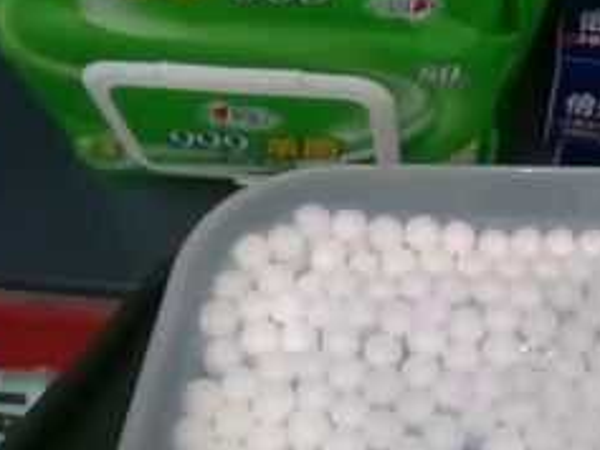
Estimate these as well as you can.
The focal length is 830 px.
How far away from the viewer does pixel (153, 400) sit?
A. 8.5 centimetres
B. 4.9 centimetres
-> A
Pixel (49, 41) is how far from pixel (175, 16)?
A. 1.1 centimetres
B. 2.3 centimetres
C. 4.7 centimetres
-> C
What's the distance to pixel (115, 431) from the camera position?
A. 5.8 centimetres
B. 8.9 centimetres
-> B
